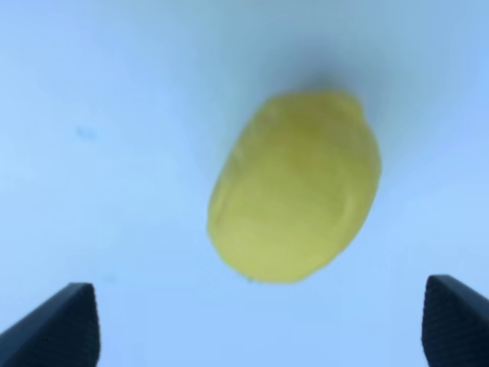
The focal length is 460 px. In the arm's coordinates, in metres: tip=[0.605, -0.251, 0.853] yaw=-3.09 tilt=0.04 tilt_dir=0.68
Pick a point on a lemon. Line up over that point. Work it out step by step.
Lemon: at (293, 196)
Where the gripper would land: (252, 183)
Gap right in the picture: about 0.016 m
Gap up in the picture: about -0.004 m
Picture right, in the arm's axes = (cos(yaw), sin(yaw)) = (cos(-3.09), sin(-3.09)) = (-0.999, -0.052)
Picture up, in the arm's axes = (-sin(yaw), cos(yaw)) = (0.052, -0.999)
Move = gap right * picture right + gap up * picture up = 0.016 * (-0.999, -0.052) + (-0.004) * (0.052, -0.999) = (-0.016, 0.003) m
Target = tip + move = (0.605, -0.251) + (-0.016, 0.003) = (0.589, -0.248) m
Length of the move = sqrt((-0.016)^2 + 0.003^2) = 0.016 m
Lined up before the move (within 0.02 m)? 0.016 < 0.02, so yes
